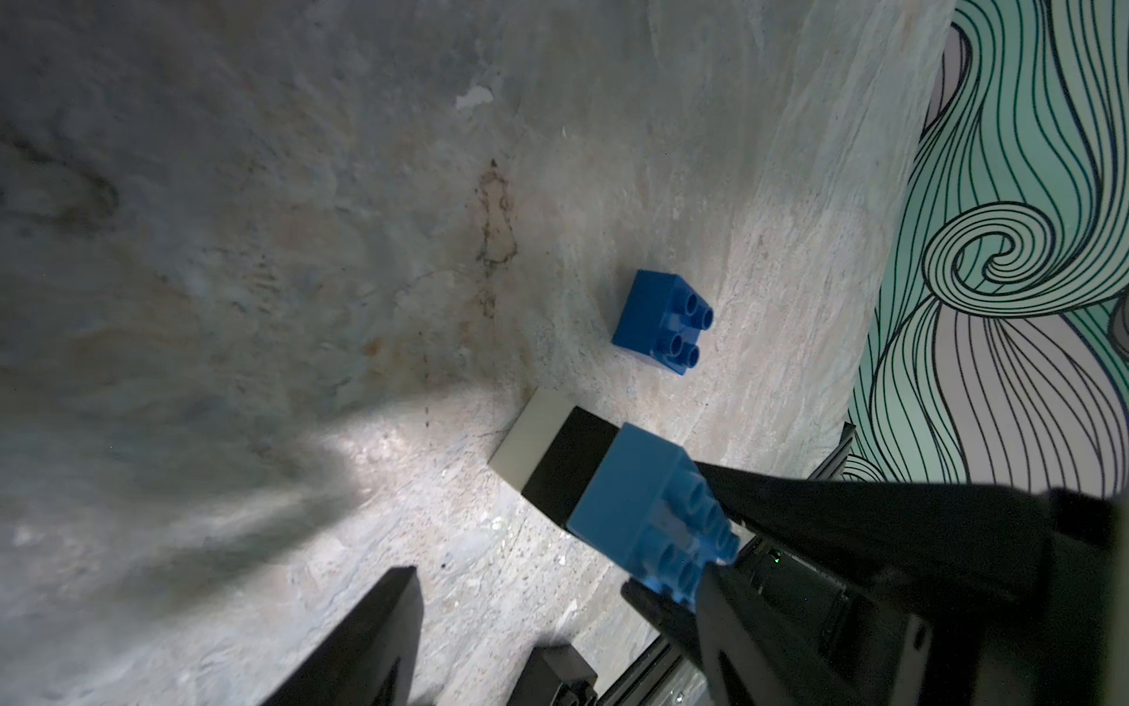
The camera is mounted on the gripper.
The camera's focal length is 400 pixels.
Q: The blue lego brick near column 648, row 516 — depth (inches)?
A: Roughly 4.1 inches from the viewpoint.
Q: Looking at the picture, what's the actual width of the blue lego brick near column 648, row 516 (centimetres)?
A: It's about 3.2 centimetres across.
